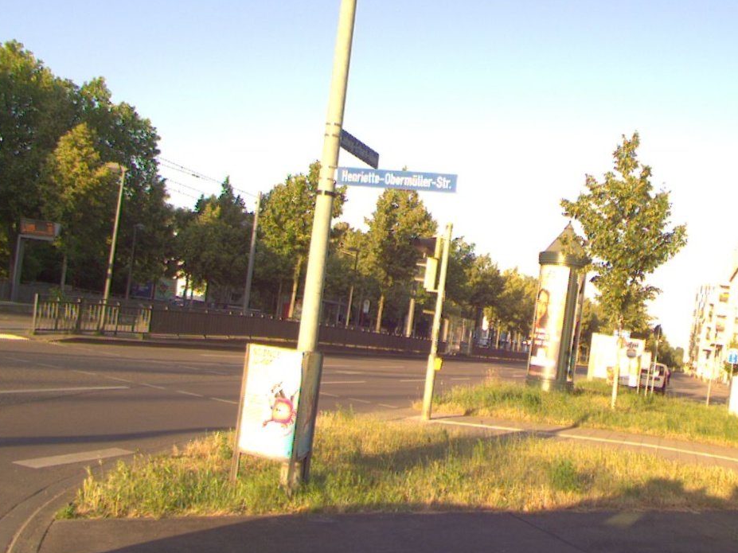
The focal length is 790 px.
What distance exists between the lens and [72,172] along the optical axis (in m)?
37.2

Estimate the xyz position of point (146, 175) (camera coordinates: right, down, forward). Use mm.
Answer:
(-15855, -6935, 61350)

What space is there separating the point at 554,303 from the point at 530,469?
624 inches

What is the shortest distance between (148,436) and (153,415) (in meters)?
1.56

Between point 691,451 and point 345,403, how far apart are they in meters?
6.39

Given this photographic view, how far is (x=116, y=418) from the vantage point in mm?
9395

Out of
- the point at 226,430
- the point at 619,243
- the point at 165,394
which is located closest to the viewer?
the point at 226,430

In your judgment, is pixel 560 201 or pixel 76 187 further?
pixel 76 187

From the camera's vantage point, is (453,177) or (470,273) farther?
(470,273)

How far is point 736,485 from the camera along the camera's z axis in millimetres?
8925

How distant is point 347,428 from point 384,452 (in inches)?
73.6

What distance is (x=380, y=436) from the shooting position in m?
9.90

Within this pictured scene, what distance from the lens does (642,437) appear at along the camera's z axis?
520 inches

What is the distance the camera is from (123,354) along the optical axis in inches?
710

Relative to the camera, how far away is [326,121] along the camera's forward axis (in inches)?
276

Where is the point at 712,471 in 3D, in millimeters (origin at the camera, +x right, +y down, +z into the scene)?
(4487, 2449, 9619)

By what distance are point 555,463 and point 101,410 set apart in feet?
17.7

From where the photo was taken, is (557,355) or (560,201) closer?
(560,201)

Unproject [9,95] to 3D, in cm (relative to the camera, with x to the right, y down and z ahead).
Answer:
(-2281, -1109, 5623)

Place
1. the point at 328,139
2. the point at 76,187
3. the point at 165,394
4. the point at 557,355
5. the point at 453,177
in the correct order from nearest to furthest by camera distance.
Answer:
the point at 453,177 < the point at 328,139 < the point at 165,394 < the point at 557,355 < the point at 76,187

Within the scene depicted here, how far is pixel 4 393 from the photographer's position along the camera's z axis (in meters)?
10.0

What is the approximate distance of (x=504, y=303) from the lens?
5994 centimetres

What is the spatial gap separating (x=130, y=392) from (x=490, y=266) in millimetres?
49867
